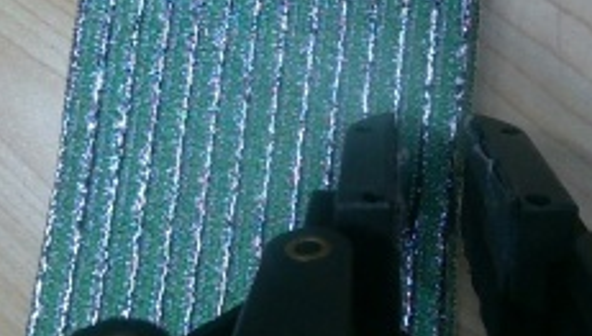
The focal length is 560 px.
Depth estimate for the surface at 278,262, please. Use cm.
Approximately 7.2 cm.

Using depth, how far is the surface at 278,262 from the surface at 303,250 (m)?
Approximately 0.005 m.

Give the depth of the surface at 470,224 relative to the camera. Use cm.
Approximately 9.2 cm.

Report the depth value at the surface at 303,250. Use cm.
Approximately 7.5 cm.

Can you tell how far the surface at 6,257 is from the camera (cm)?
Approximately 14.6 cm.

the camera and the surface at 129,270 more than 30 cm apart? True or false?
False.

